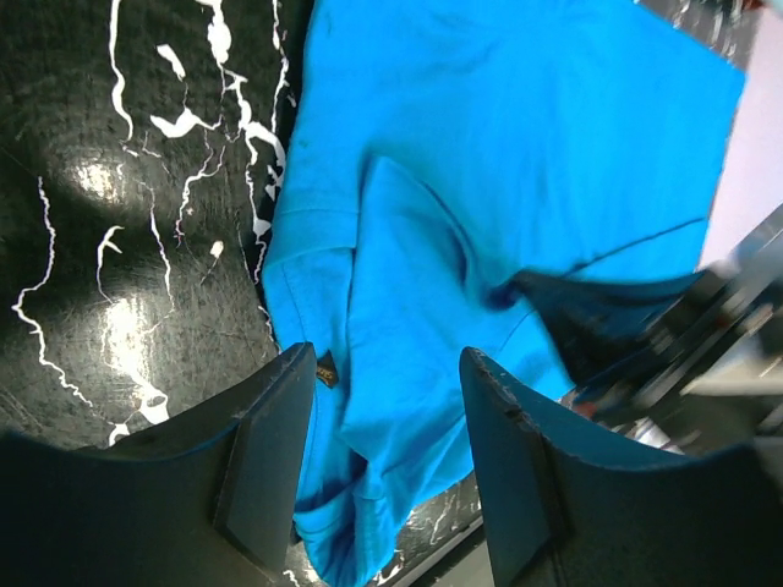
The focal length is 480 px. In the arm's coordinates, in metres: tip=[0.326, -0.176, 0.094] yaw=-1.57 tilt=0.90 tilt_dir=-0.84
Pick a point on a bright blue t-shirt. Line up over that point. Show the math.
Bright blue t-shirt: pixel (477, 141)
Going straight down, the gripper lands at: (255, 296)
Error right in the picture: about 0.142 m
Error up in the picture: about 0.066 m
Picture right, in the arm's axes = (cos(yaw), sin(yaw)) = (cos(-1.57), sin(-1.57)) = (0.001, -1.000)
Picture up, in the arm's axes = (-sin(yaw), cos(yaw)) = (1.000, 0.001)
Move = error right * picture right + error up * picture up = 0.142 * (0.001, -1.000) + 0.066 * (1.000, 0.001) = (0.066, -0.142) m
Target = tip + move = (0.326, -0.176) + (0.066, -0.142) = (0.392, -0.318) m
Distance to move = sqrt(0.066^2 + (-0.142)^2) = 0.157 m
Lined up to begin with (within 0.02 m)? 0.157 >= 0.02, so no
